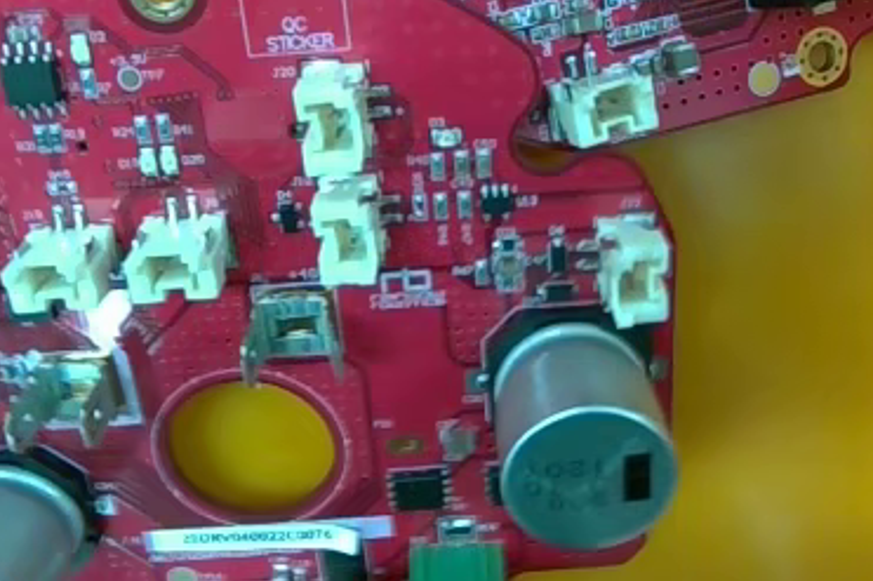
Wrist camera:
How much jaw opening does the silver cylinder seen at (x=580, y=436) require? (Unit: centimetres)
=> 1.6 cm
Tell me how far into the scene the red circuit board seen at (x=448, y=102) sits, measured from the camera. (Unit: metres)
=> 0.091 m
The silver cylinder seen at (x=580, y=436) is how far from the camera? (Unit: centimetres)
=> 8.7 cm
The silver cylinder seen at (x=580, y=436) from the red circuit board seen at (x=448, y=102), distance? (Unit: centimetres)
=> 3.4 cm
